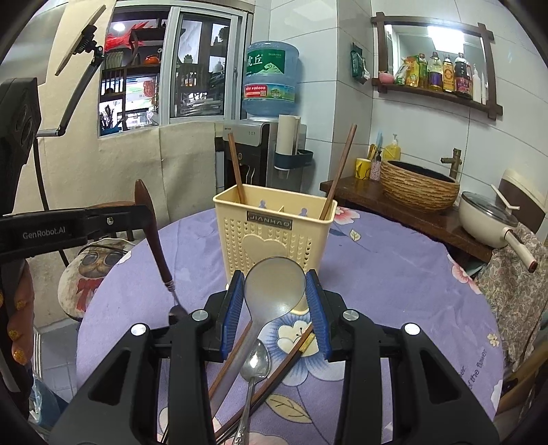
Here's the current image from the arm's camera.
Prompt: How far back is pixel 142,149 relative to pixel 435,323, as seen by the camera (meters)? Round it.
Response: ~0.57 meters.

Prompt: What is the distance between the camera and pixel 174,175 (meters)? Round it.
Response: ~0.96 meters.

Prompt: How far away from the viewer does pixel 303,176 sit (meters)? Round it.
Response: ~1.08 meters.

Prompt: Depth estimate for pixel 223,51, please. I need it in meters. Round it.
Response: ~0.90 meters.

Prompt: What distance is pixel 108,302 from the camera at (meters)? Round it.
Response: ~0.25 meters.

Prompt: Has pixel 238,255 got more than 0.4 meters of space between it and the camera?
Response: No.

